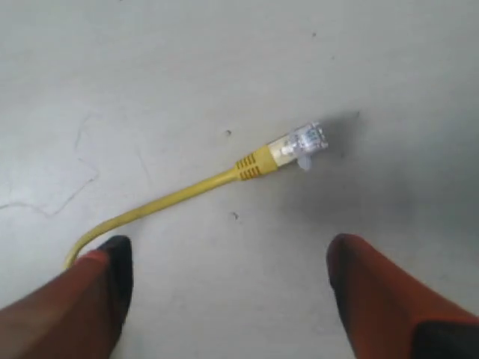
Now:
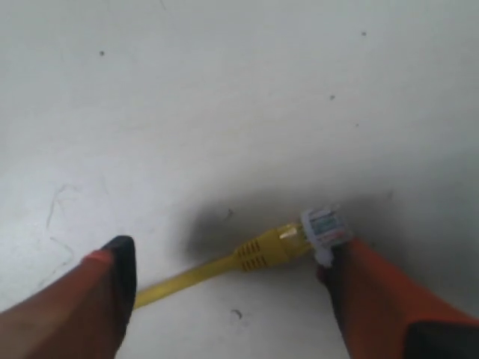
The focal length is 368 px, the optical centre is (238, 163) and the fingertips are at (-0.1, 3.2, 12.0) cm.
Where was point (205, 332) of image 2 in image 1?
[208, 231]
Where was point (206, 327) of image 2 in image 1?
[209, 227]
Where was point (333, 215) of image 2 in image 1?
[313, 130]
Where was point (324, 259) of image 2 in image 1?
[305, 164]
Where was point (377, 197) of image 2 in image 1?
[348, 115]
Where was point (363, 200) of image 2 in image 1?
[337, 118]
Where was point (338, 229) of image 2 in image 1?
[316, 141]
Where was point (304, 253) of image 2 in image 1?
[290, 162]
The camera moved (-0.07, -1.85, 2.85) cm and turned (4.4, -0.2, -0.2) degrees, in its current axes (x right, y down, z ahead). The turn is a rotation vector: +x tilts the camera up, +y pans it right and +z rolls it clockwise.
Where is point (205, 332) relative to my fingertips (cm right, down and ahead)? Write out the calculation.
Match in image 1: (208, 231)
Lens distortion: small
Without the rotation = (208, 231) rotated by (-4.4, 0.2, 0.2) degrees = (208, 261)
Shift in y = 261 - 332 = -71 px
Pixels from centre = 261 - 163 = 98 px
Depth = (focal length * move down - pixels from centre * move ahead) / shift = (368 * (-1.85) - 98 * 2.85) / (-71) = (-680.8 - 279.3) / (-71) = -960.1 / (-71) = 13.5 cm
Right of the camera = (x - centre x) * depth / focal length = (205 - 238) * 13.5 / 368 = -1.2 cm
Down from the camera = (y - centre y) * depth / focal length = (332 - 163) * 13.5 / 368 = 6.2 cm
From the fingertips = (right, down, depth) - fingertips = (-1.2, 6.2, 13.5) - (-0.1, 3.2, 12.0) = (-1.1, 3.0, 1.5) cm
Between the fingers? no
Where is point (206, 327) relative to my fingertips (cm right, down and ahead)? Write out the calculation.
Match in image 1: (209, 227)
Lens distortion: small
Without the rotation = (209, 227) rotated by (-4.4, 0.2, 0.2) degrees = (210, 256)
Shift in y = 256 - 327 = -71 px
Pixels from centre = 256 - 163 = 93 px
Depth = (focal length * move down - pixels from centre * move ahead) / shift = (368 * (-1.85) - 93 * 2.85) / (-71) = (-680.8 - 265.05) / (-71) = -945.85 / (-71) = 13.3 cm
Right of the camera = (x - centre x) * depth / focal length = (206 - 238) * 13.3 / 368 = -1.2 cm
Down from the camera = (y - centre y) * depth / focal length = (327 - 163) * 13.3 / 368 = 5.9 cm
From the fingertips = (right, down, depth) - fingertips = (-1.2, 5.9, 13.3) - (-0.1, 3.2, 12.0) = (-1.1, 2.7, 1.3) cm
Between the fingers? no
